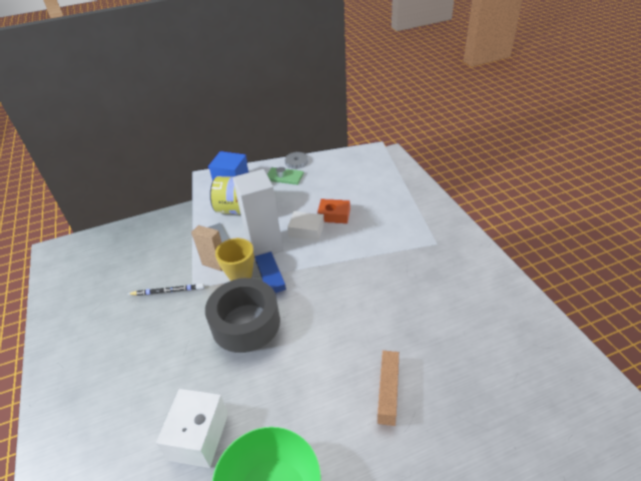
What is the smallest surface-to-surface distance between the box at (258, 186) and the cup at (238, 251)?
10 millimetres
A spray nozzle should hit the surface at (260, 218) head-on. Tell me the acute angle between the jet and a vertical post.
90 deg
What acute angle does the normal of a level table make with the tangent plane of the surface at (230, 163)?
89 deg
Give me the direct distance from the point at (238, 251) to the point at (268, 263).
58 millimetres
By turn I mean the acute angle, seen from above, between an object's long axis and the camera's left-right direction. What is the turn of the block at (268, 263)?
70 deg
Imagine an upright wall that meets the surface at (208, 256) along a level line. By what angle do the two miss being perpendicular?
90 deg
